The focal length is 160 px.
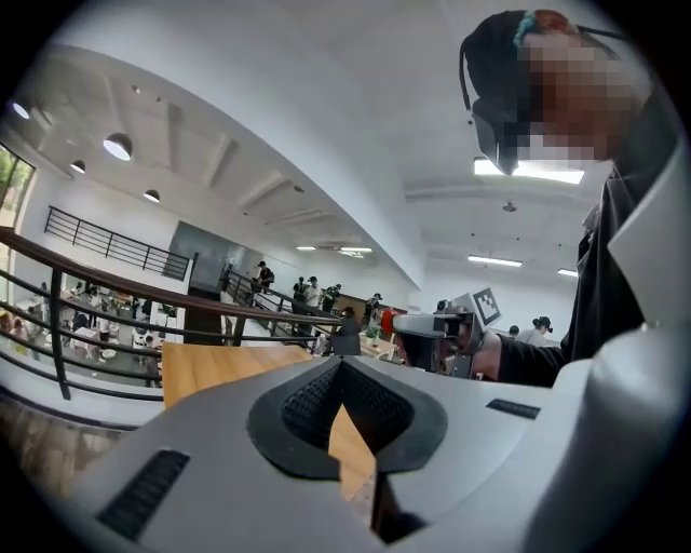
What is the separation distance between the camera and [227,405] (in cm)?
4.7

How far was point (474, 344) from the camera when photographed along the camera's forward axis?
217mm

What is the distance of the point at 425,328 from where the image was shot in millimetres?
230

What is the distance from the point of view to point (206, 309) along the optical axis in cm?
58.5

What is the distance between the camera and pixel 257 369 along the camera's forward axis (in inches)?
24.93

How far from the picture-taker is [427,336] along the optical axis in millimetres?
234
